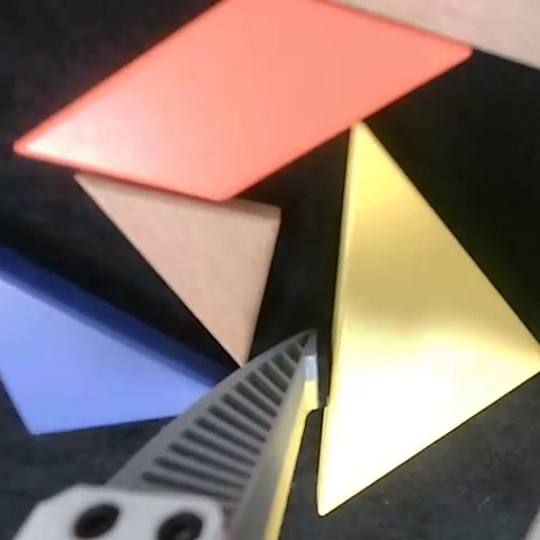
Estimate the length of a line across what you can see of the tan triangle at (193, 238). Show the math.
Real size ≈ 2.2 cm
Edge pixels: (157, 271), (238, 199)
Size in the image = √((238 - 157)² + (271 - 199)²) = 108 px
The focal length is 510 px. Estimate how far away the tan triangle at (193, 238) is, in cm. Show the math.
Depth = focal length × real size / size in the image = 510 × 2.2 / 108 = 10.4 cm
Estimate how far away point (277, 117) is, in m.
0.092
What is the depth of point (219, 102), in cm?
9.0
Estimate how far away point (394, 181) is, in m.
0.102
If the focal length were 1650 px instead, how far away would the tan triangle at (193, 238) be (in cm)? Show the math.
Depth = focal length × real size / size in the image = 1650 × 2.2 / 108 = 33.6 cm
